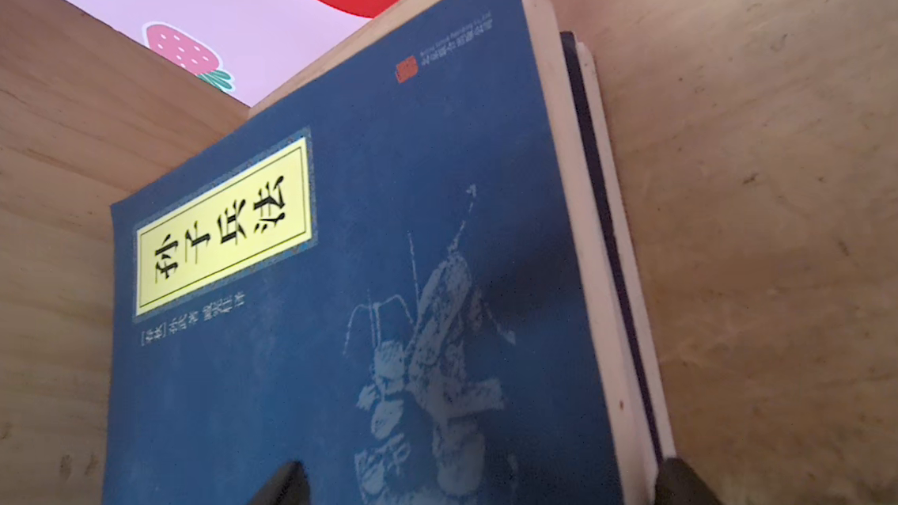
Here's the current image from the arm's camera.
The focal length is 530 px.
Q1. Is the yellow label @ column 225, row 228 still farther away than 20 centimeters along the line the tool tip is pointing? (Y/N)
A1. N

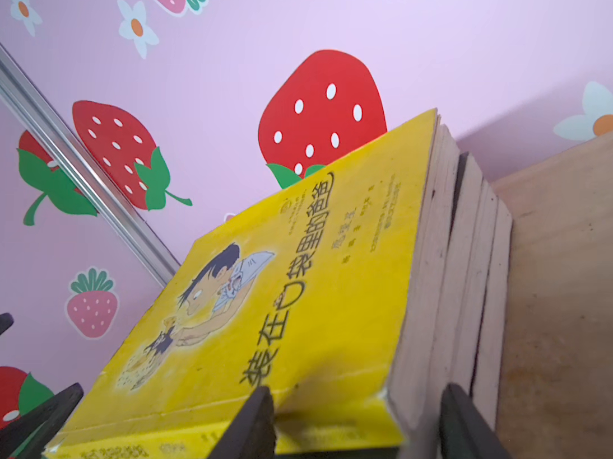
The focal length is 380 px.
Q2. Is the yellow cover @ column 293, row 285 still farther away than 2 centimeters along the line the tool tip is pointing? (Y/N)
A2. Y

